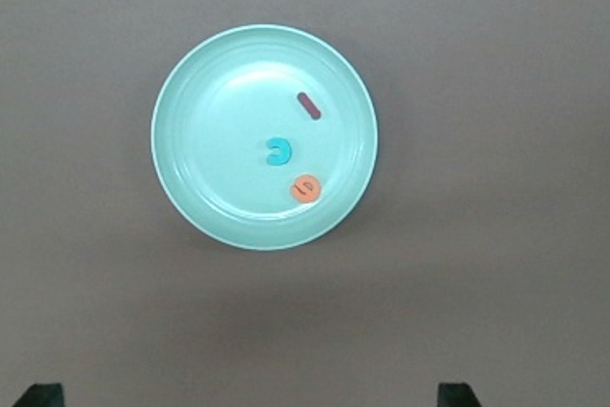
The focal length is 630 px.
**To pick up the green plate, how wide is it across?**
Around 0.198 m.

